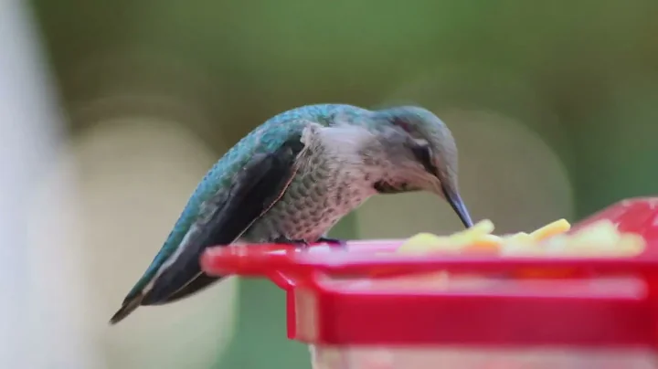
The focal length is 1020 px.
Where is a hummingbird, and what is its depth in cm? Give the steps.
Position in the image: (299, 186)
Opposite edges: (110, 321), (444, 123)
Apparent span = sqrt((444 - 110)**2 + (321 - 123)**2) = 388 px
Real span ~ 8.0 cm
Distance = focal length * real span / apparent span = 1020 * 8.0 / 388 = 21.0 cm
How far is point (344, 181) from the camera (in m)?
0.213
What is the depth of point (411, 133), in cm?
21.8
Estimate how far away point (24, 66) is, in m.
0.281
